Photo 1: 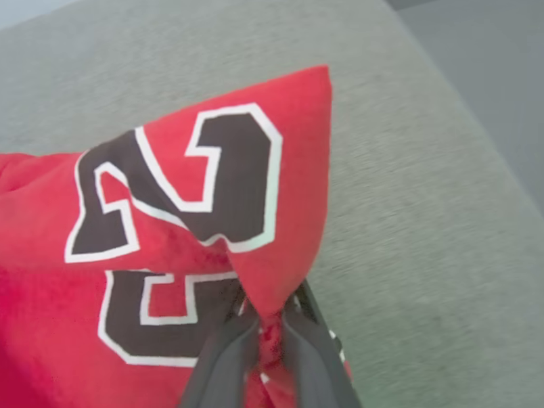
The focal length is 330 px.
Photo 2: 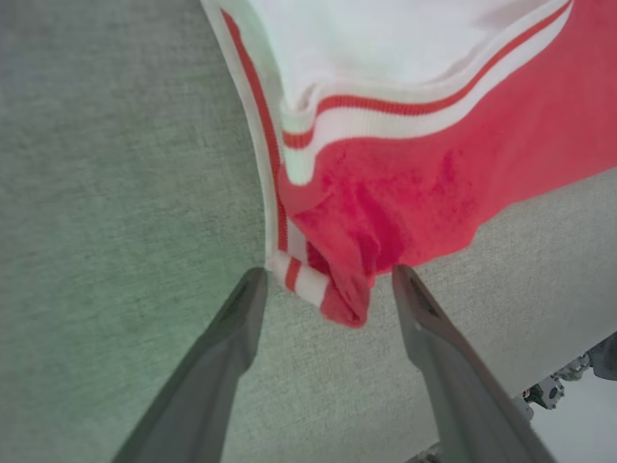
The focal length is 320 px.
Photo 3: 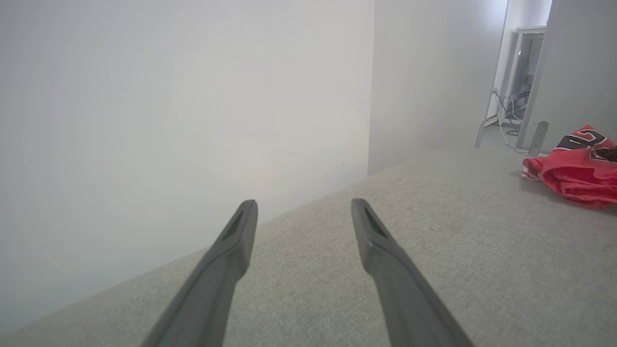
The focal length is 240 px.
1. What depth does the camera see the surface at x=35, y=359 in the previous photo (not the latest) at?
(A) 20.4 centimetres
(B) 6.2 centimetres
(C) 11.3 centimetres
C
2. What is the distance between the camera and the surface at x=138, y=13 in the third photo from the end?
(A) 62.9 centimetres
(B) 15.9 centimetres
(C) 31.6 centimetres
C
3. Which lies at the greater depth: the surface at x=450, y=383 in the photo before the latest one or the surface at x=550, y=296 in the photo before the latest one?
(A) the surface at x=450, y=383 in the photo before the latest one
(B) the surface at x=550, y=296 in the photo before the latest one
B
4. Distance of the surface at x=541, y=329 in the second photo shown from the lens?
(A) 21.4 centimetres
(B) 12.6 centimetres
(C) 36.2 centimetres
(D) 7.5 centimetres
A
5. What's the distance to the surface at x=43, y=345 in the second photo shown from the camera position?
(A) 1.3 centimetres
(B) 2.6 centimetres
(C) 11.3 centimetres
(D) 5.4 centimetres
C
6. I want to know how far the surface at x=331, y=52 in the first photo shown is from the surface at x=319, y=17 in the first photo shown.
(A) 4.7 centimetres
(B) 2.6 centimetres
A
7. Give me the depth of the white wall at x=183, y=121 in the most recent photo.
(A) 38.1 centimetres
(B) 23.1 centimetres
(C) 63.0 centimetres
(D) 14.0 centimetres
A
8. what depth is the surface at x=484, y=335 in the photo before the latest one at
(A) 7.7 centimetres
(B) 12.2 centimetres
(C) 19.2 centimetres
C
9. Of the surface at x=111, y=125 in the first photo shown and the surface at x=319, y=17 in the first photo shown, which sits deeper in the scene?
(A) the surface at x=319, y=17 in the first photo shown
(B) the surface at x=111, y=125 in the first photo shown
A
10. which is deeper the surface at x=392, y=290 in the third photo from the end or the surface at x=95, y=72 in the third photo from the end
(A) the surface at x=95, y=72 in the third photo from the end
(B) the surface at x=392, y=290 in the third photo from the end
A
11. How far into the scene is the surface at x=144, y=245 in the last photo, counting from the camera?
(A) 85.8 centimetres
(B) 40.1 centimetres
B
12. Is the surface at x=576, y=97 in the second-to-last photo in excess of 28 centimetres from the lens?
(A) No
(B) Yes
A
